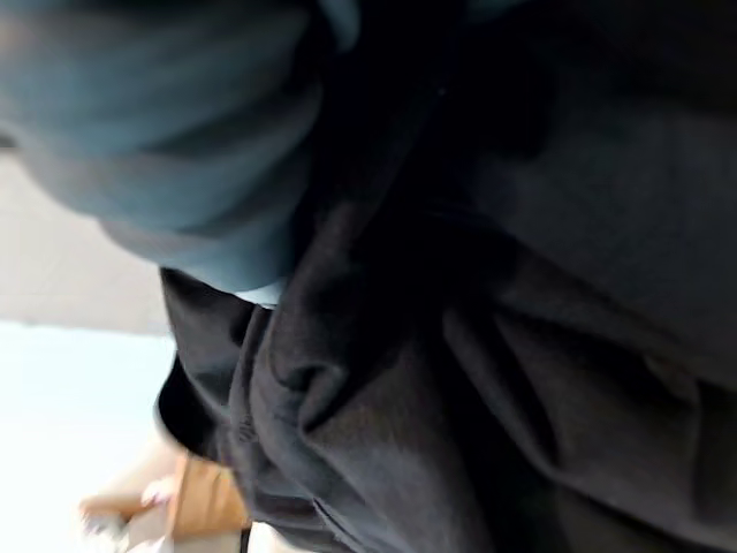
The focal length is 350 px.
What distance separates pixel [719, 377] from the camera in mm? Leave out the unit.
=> 73
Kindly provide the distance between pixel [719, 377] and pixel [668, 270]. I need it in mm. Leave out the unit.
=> 26
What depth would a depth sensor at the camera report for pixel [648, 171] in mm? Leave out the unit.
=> 69
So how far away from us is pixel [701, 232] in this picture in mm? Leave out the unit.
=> 70
